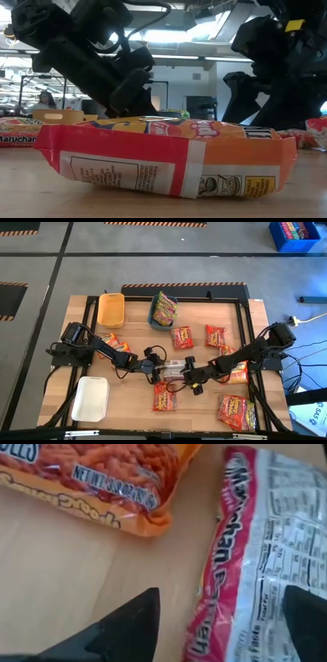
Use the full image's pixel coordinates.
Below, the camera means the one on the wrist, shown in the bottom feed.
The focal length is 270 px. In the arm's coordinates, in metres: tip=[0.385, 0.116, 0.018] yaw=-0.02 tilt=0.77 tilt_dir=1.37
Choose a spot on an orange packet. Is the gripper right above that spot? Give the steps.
Orange packet: pixel (72, 458)
Where the gripper would land: (223, 604)
Error right in the picture ≈ -0.064 m
Error up in the picture ≈ 0.055 m
Picture right, in the arm's axes = (cos(yaw), sin(yaw)) = (cos(-0.02), sin(-0.02)) = (1.000, -0.020)
Picture up, in the arm's axes = (-sin(yaw), cos(yaw)) = (0.020, 1.000)
Move = error right × picture right + error up × picture up = -0.064 × (1.000, -0.020) + 0.055 × (0.020, 1.000) = (-0.063, 0.056) m
Target = tip + move = (0.385, 0.116) + (-0.063, 0.056) = (0.322, 0.172) m
Distance to move = √((-0.063)² + 0.056²) = 0.084 m
Lined up (within 0.02 m)? 0.084 ≥ 0.02, so no
